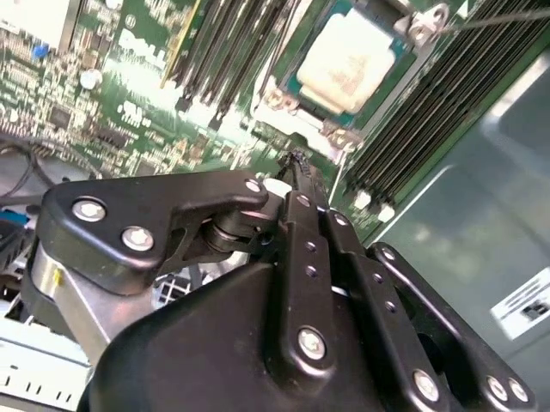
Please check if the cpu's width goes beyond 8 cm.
No.

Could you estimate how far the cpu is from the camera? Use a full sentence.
The camera is separated from the cpu by 18.3 cm.

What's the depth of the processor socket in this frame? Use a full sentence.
The processor socket appears at a camera distance of 20.8 cm.

